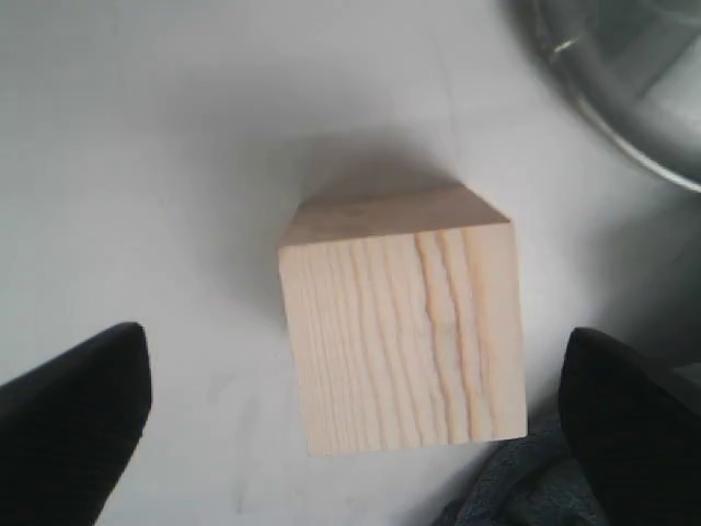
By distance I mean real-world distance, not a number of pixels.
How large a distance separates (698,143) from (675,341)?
9.8 cm

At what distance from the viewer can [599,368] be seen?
0.108 metres

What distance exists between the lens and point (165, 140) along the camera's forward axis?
24.2 cm

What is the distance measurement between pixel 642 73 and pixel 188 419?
270 mm

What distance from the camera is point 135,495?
0.291 metres

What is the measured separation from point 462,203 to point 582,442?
112mm

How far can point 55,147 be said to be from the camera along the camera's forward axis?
0.242m

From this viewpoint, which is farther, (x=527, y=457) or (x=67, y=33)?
(x=527, y=457)

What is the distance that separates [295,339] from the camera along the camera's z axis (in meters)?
0.182

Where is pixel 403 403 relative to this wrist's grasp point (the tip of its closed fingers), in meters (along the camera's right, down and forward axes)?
(0.017, 0.022, 0.067)

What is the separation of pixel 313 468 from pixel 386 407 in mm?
123

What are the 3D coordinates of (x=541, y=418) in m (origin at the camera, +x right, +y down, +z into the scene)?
(0.099, 0.091, 0.281)

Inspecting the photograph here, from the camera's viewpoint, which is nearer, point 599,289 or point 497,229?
point 497,229

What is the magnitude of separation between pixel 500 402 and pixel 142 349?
12.1 centimetres

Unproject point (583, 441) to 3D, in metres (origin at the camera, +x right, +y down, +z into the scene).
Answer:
(0.049, 0.042, 0.115)

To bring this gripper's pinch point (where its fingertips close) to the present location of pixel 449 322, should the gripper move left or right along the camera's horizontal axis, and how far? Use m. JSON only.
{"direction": "right", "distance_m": 0.032}

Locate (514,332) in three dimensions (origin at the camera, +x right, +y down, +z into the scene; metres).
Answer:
(0.055, 0.030, 0.181)

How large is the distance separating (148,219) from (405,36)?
0.466ft

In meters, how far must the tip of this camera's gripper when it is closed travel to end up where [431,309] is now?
0.065

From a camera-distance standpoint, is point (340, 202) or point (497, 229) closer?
point (497, 229)

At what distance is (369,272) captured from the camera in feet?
0.579

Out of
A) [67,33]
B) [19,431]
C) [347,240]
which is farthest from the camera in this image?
[67,33]

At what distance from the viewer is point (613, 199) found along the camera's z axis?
0.833 ft

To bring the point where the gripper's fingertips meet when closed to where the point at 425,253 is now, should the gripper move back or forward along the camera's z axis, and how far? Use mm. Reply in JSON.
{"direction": "forward", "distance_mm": 56}

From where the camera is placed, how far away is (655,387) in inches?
3.59

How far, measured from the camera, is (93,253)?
0.838ft

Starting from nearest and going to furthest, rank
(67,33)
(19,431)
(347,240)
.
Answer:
(19,431) → (347,240) → (67,33)
